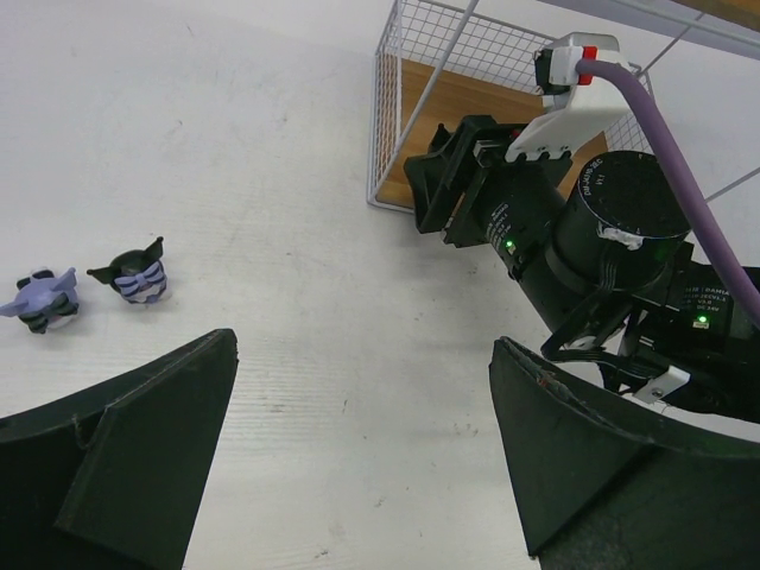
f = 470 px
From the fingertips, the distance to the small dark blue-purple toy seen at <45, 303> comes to 25.7 centimetres.
